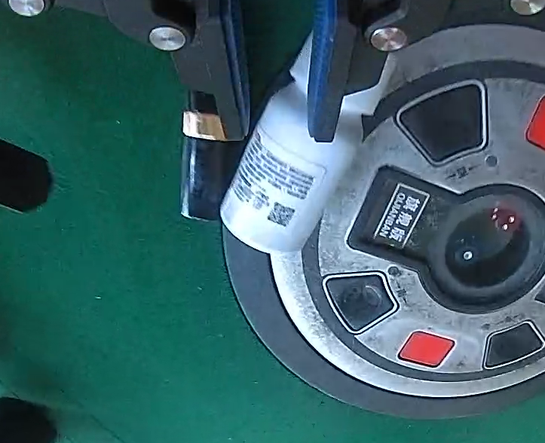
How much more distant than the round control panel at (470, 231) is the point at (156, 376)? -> About 2.5 in.
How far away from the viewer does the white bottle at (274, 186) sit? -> Roughly 5.9 in from the viewpoint.
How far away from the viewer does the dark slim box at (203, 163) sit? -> 6.5 in from the camera.
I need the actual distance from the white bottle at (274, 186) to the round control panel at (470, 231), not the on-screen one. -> Straight line: 3.7 in.
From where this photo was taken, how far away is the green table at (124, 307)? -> It's about 8.9 in away.
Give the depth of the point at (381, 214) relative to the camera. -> The depth is 7.3 in.
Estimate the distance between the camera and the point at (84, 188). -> Approximately 7.7 in.
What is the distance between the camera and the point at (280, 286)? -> 8.2 in or so.
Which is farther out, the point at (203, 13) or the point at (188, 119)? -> That would be the point at (188, 119).
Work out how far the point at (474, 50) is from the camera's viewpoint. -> Roughly 5.9 in.
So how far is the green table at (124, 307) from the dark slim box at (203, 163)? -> The distance is about 4.0 in.
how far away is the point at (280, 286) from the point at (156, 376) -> Roughly 3.9 in.
